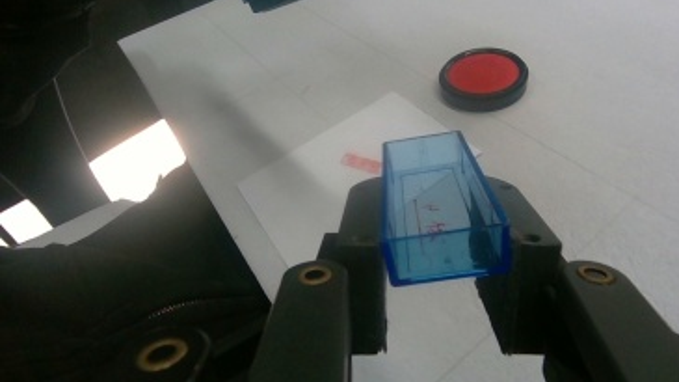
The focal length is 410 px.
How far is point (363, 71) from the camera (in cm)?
37.1
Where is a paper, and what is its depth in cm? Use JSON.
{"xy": [294, 192], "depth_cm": 28.7}
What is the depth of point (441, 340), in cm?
20.3
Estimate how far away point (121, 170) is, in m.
1.187
